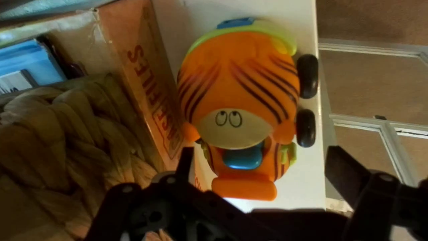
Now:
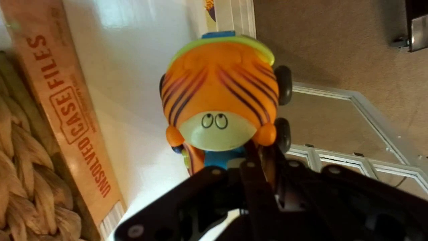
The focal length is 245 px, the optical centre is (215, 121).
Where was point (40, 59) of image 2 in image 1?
[141, 73]
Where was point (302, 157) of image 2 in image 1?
[374, 132]
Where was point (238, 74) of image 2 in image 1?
moved
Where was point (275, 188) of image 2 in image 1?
on the gripper
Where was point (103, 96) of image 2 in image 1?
hidden
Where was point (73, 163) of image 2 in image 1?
hidden
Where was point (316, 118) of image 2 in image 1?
[372, 79]
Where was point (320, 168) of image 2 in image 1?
[398, 144]
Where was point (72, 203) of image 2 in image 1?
hidden
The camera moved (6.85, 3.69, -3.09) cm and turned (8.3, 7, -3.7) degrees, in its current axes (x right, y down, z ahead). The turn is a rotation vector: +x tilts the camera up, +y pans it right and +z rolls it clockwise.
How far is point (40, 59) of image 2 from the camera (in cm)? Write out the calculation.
In image 1: (141, 73)
Lens distortion: small
Corrected for the turn = (141, 73) rotated by (-8.3, -7, 3.7) degrees = (111, 102)
Disparity in x = 111 − 40 = 71 px
Pixels from centre = 111 − 215 = -104 px
Depth = (focal length × move right − pixels from centre × move ahead) / disparity = (245 × 6.85 − (-104) × (-3.09)) / 71 = (1678.25 − 321.36) / 71 = 1356.89 / 71 = 19.1 cm
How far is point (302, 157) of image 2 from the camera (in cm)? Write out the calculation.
In image 1: (374, 132)
Lens distortion: small
Corrected for the turn = (374, 132) rotated by (-8.3, -7, 3.7) degrees = (335, 175)
Disparity in x = 335 − 302 = 33 px
Pixels from centre = 335 − 215 = 120 px
Depth = (focal length × move right − pixels from centre × move ahead) / disparity = (245 × 6.85 − 120 × (-3.09)) / 33 = (1678.25 − (-370.8)) / 33 = 2049.05 / 33 = 62.1 cm
